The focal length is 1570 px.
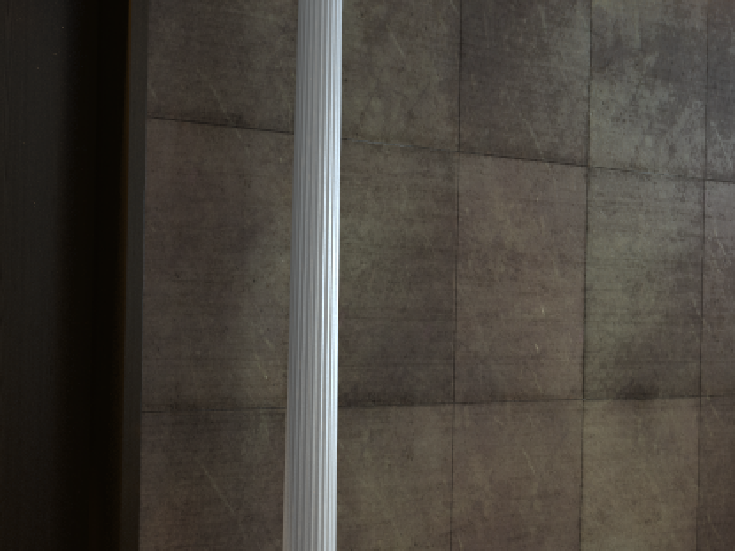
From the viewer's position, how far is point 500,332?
6.41m

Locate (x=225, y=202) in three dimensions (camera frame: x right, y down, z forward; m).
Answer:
(-0.49, -0.25, 5.66)

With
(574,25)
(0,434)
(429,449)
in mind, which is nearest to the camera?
(0,434)

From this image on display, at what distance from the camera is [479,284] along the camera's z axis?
6351mm

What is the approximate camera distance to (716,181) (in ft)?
23.6

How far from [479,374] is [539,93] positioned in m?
1.21

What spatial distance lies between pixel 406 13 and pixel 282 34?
1.92ft

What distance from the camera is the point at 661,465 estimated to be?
275 inches

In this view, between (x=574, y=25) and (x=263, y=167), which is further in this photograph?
(x=574, y=25)

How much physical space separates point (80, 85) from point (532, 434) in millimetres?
2310

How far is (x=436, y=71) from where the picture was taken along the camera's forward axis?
6.23 meters

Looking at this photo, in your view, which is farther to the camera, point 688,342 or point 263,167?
point 688,342

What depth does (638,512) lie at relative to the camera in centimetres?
689

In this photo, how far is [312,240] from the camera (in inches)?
218

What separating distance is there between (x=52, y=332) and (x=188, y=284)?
48 centimetres

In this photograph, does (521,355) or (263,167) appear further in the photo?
(521,355)

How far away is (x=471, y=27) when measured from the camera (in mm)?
6335

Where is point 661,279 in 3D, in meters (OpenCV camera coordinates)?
(1.32, 0.01, 6.98)

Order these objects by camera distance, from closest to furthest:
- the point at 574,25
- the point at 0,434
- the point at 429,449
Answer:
the point at 0,434
the point at 429,449
the point at 574,25

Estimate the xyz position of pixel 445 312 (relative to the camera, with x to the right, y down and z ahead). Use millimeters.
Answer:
(311, 148, 6245)

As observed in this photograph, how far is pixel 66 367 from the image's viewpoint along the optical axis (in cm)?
556

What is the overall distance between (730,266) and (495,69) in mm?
1663

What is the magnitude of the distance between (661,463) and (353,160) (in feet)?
6.96
